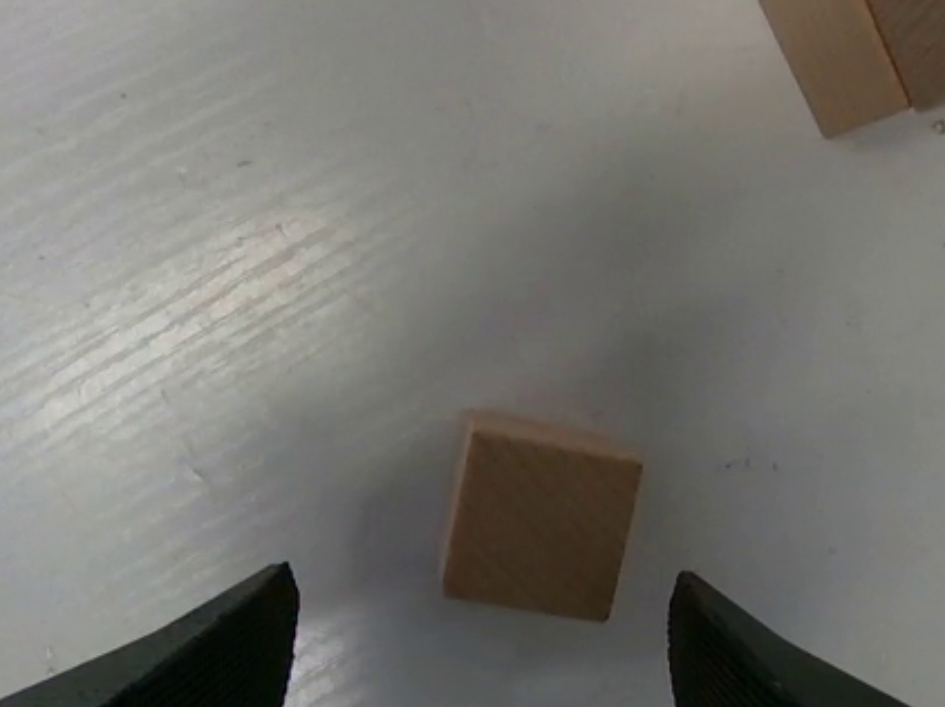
Query: The grouped blocks @ (919,14) within 8.5 in of the fingers' ends? (yes/no)
Result: Yes
